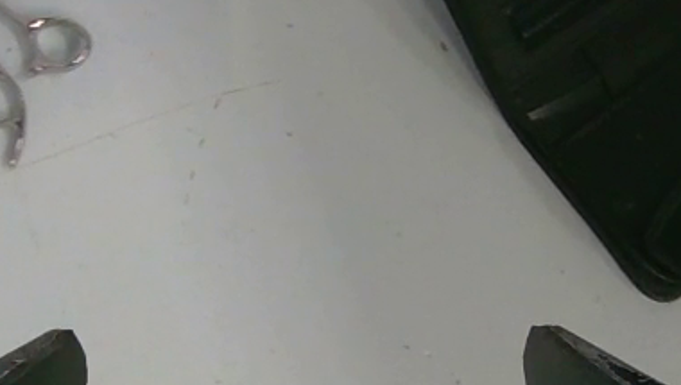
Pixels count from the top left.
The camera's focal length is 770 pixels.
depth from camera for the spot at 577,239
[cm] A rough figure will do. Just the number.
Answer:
36
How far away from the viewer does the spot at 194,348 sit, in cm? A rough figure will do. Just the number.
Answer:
32
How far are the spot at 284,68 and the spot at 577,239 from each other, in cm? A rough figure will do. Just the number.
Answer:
16
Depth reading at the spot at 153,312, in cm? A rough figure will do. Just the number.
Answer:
32
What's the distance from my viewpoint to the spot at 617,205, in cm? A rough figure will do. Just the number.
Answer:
36
